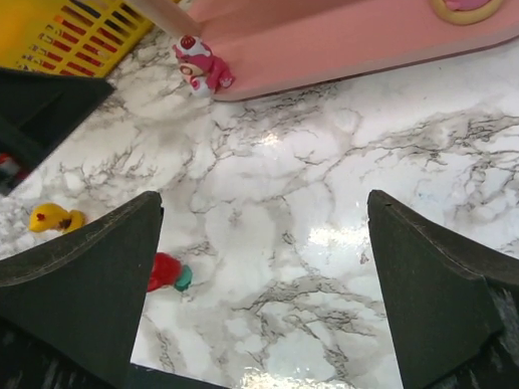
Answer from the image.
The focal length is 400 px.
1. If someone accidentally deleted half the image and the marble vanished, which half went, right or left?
right
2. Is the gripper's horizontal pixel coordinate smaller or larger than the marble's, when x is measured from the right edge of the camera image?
larger
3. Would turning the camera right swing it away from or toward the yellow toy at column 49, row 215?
away from
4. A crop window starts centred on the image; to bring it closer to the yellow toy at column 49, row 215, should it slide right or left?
left
